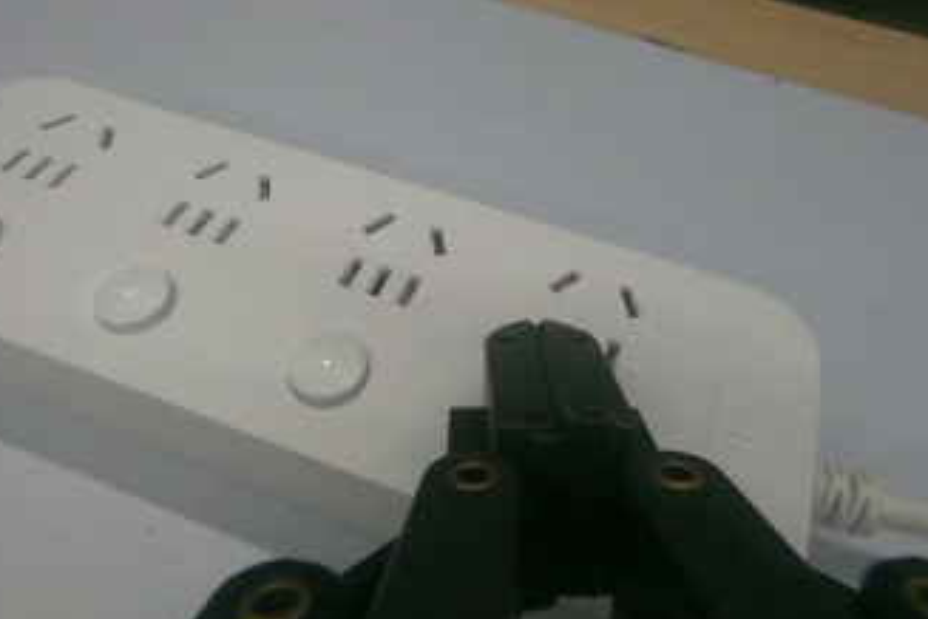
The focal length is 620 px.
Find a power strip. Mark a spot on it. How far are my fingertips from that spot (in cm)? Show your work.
Where the fingertips would meet: at (516, 373), depth ≈ 11.2 cm
Power strip: at (219, 288), depth ≈ 12.2 cm
Ahead = object depth - fingertip depth = 12.2 - 11.2 = 1.0 cm
Right of the fingertips ≈ -5.8 cm
Down from the fingertips ≈ -1.6 cm
Total distance = sqrt(ahead^2 + right^2 + down^2) = sqrt(1.0^2 + (-5.8)^2 + (-1.6)^2) = 6.1 cm
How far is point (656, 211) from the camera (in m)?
0.18
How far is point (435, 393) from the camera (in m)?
0.11
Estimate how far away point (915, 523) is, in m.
0.12
